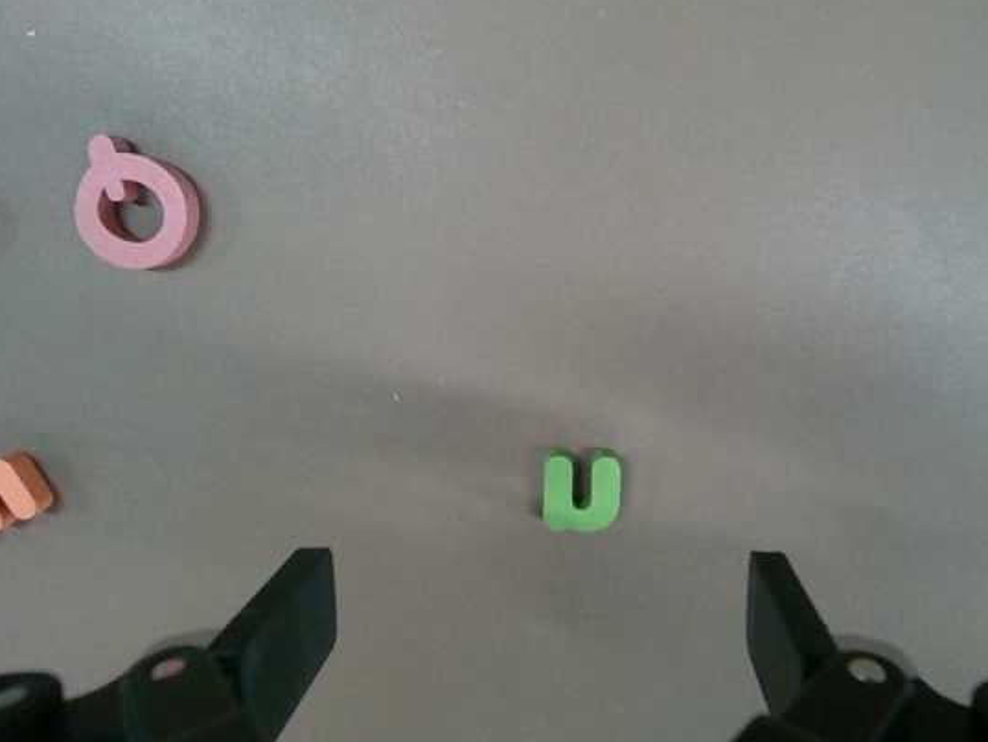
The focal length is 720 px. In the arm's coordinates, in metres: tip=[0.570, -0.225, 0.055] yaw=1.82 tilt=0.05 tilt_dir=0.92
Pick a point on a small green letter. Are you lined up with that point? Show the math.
Small green letter: pixel (589, 512)
Spot straight below the gripper: (546, 504)
Error right in the picture ≈ 0.014 m
Error up in the picture ≈ -0.003 m
Picture right, in the arm's axes = (cos(yaw), sin(yaw)) = (cos(1.82), sin(1.82)) = (-0.247, 0.969)
Picture up, in the arm's axes = (-sin(yaw), cos(yaw)) = (-0.969, -0.247)
Move = error right × picture right + error up × picture up = 0.014 × (-0.247, 0.969) + (-0.003) × (-0.969, -0.247) = (-0.001, 0.014) m
Goal = tip + move = (0.570, -0.225) + (-0.001, 0.014) = (0.569, -0.211) m
Distance to move = √((-0.001)² + 0.014²) = 0.014 m
Lined up (within 0.02 m)? 0.014 < 0.02, so yes
